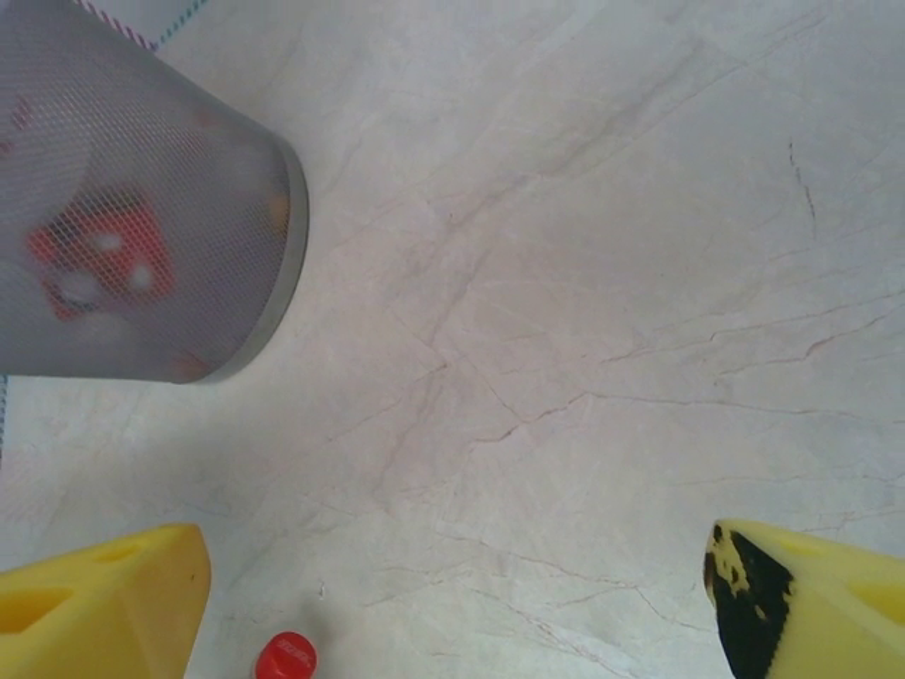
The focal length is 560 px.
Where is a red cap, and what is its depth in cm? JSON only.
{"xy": [287, 657], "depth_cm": 30.4}
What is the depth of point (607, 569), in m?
0.244
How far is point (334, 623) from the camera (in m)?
0.324
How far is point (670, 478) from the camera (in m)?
0.235
